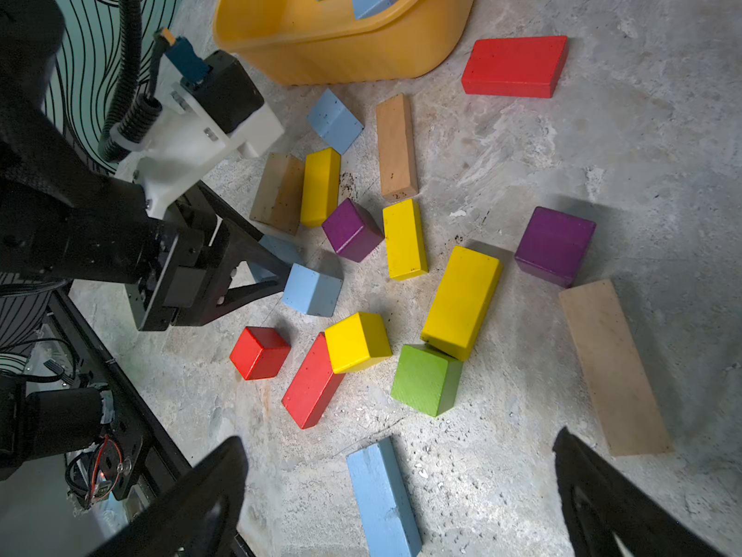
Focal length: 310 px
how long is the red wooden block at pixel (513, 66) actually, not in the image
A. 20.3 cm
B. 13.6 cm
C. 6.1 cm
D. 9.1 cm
C.
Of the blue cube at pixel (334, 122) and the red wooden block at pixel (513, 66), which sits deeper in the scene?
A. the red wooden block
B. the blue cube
B.
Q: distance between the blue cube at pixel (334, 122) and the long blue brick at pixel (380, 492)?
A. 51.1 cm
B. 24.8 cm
B.
